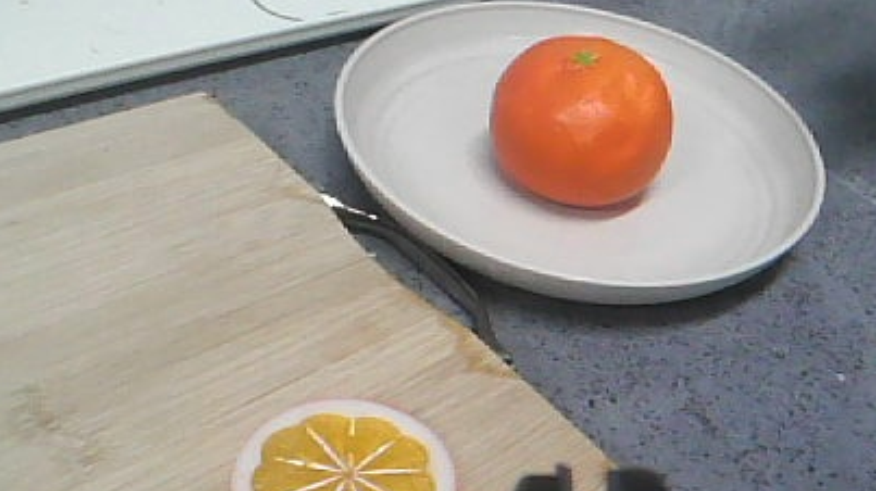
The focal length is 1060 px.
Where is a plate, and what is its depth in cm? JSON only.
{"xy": [737, 192], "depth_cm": 45.9}
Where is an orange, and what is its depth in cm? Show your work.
Position in the image: (581, 105)
Endpoints: (490, 120), (672, 120)
Apparent size = 672 - 490 = 182 px
Physical size ≈ 7.1 cm
Depth = focal length · physical size / apparent size = 1060 · 7.1 / 182 = 41.4 cm
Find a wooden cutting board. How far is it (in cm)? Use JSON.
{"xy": [122, 287], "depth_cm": 32.9}
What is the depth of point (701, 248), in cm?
42.2
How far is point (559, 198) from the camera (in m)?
0.412
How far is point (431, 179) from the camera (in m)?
0.425
